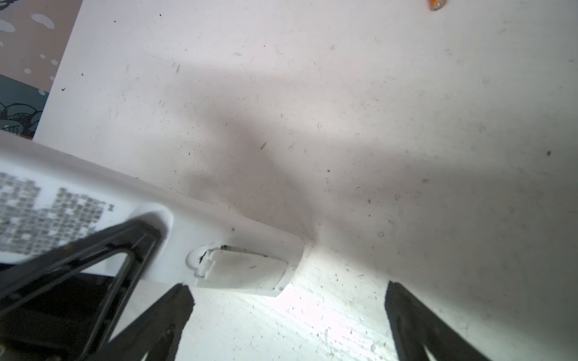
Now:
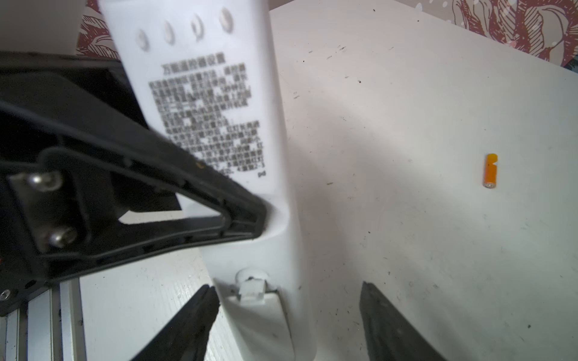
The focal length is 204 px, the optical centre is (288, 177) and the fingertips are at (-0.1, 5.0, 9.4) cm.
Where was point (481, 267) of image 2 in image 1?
[468, 121]
